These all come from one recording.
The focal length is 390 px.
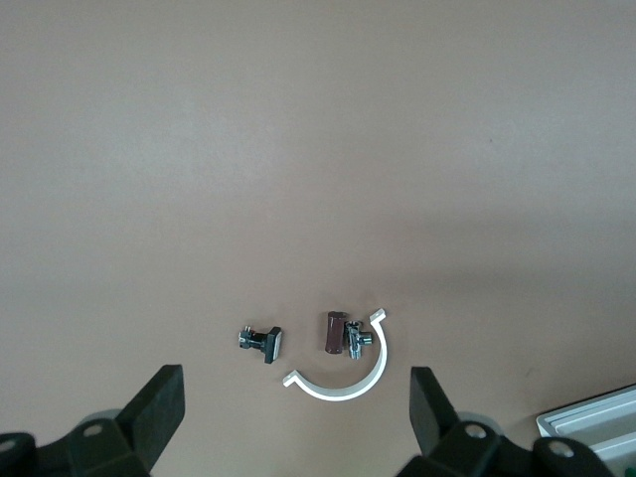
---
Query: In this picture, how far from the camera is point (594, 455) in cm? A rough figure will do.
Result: 9 centimetres
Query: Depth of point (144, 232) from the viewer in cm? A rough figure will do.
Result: 60 centimetres
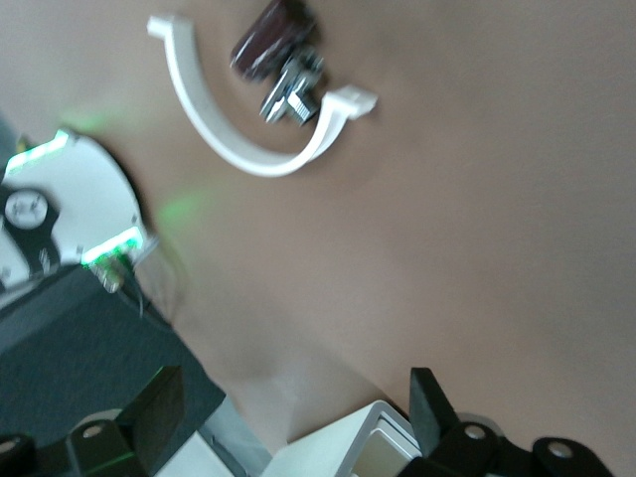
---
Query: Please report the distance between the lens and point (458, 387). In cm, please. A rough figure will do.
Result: 36 centimetres
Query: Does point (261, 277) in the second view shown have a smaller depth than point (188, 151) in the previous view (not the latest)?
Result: Yep
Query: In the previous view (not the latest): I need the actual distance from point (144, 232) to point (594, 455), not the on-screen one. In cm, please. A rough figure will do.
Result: 61 centimetres
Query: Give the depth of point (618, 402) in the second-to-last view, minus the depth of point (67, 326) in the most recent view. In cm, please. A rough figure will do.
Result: -168 centimetres
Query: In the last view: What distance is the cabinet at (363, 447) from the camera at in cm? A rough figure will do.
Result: 40 centimetres
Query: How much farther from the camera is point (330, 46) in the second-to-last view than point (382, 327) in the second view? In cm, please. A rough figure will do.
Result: 18 centimetres
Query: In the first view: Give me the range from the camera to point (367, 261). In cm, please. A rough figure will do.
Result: 60 centimetres
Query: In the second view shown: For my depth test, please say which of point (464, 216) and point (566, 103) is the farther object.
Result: Point (464, 216)
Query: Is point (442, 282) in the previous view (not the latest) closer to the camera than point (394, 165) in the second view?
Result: Nope
